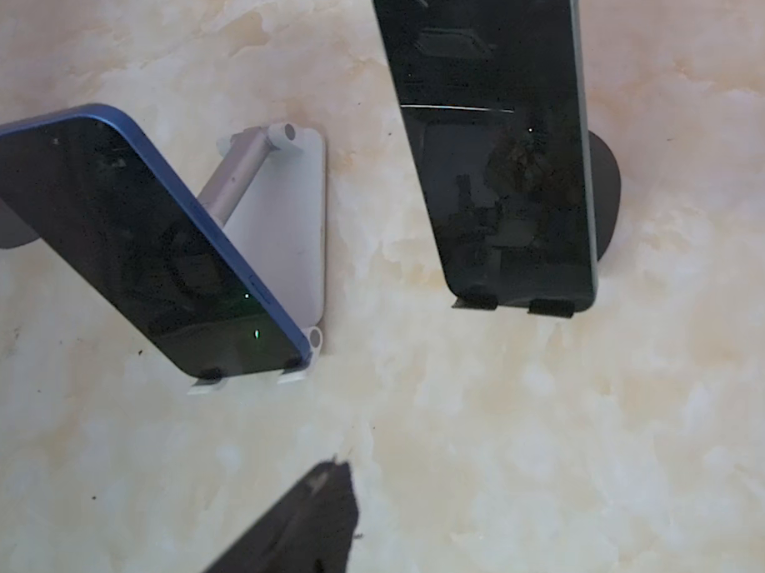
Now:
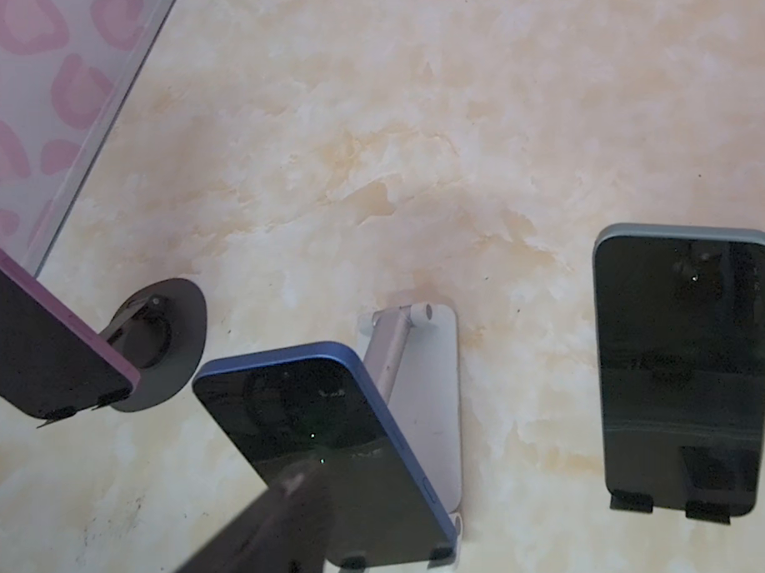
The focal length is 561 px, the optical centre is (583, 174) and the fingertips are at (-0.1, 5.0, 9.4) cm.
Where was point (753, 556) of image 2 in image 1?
[608, 359]
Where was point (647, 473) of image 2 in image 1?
[489, 272]
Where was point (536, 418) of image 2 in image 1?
[401, 237]
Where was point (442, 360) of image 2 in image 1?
[307, 182]
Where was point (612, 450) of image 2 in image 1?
[449, 246]
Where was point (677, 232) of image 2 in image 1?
out of view
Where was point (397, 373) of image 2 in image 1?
[247, 188]
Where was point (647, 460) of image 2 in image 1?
[490, 259]
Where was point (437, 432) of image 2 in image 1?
[297, 251]
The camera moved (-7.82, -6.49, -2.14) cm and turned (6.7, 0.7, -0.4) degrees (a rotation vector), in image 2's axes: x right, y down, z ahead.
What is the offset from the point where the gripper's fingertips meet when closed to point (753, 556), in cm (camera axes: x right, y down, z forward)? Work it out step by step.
Same point in image 1: (608, 359)
Lens distortion: small
With the camera's turn undone = (608, 359) rotated by (-6.7, -0.7, 0.4) degrees = (601, 435)
Disparity in x = 601 - 753 = -152 px
Pixels from centre = 601 - 583 = 18 px
Depth = (focal length × move right - pixels from centre × move ahead) / disparity = (561 × (-7.82) - 18 × (-2.14)) / (-152) = (-4387.02 - (-38.52)) / (-152) = -4348.5 / (-152) = 28.6 cm
Right of the camera ≈ 8.7 cm
Down from the camera ≈ 18.2 cm
From the fingertips = (right, down, depth) - fingertips = (8.7, 18.2, 28.6) - (-0.1, 5.0, 9.4) = (8.8, 13.2, 19.2) cm
Between the fingers? no
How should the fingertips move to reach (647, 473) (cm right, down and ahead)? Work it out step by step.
Same point in image 1: (489, 272)
Lens distortion: small
With the camera's turn undone = (489, 272) rotated by (-6.7, -0.7, 0.4) degrees = (478, 341)
Disparity in x = 478 - 647 = -169 px
Pixels from centre = 478 - 583 = -105 px
Depth = (focal length × move right - pixels from centre × move ahead) / disparity = (561 × (-7.82) - (-105) × (-2.14)) / (-169) = (-4387.02 - 224.7) / (-169) = -4611.72 / (-169) = 27.3 cm
Right of the camera ≈ 3.1 cm
Down from the camera ≈ 13.6 cm
From the fingertips = (right, down, depth) - fingertips = (3.1, 13.6, 27.3) - (-0.1, 5.0, 9.4) = (3.2, 8.6, 17.9) cm
Between the fingers? no
